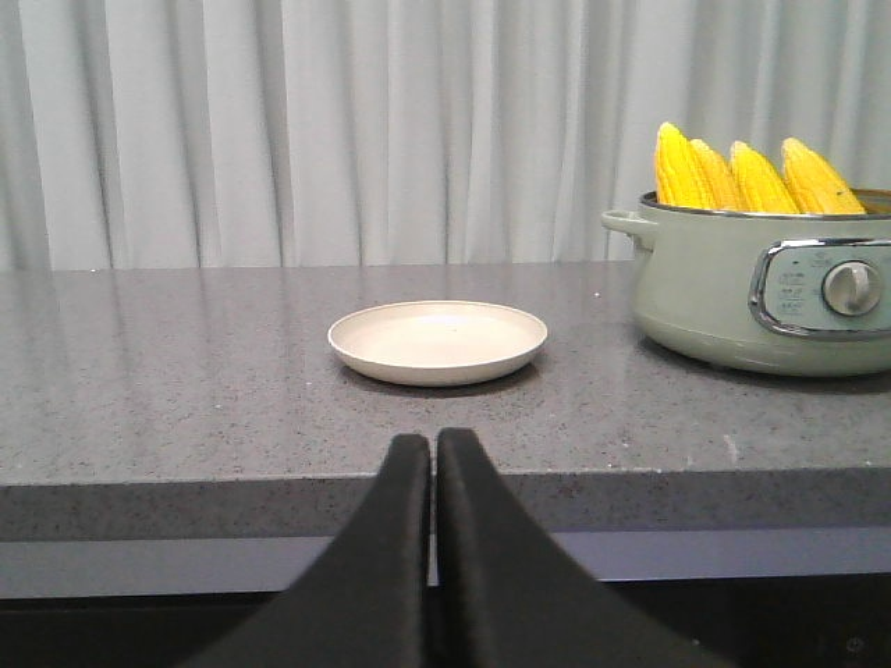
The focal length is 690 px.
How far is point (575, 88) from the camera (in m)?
0.955
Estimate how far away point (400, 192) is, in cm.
100.9
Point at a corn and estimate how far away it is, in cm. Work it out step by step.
Location: (752, 173)
Opposite edges: (741, 190), (776, 172)
Size in pixels = sqrt((776 - 741)^2 + (190 - 172)^2) = 39 px
Actual size: about 3.6 cm
Depth = focal length * actual size / size in pixels = 690 * 3.6 / 39 = 63.7 cm
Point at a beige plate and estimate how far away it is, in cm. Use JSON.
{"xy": [435, 338], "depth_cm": 65.2}
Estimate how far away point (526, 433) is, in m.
0.471
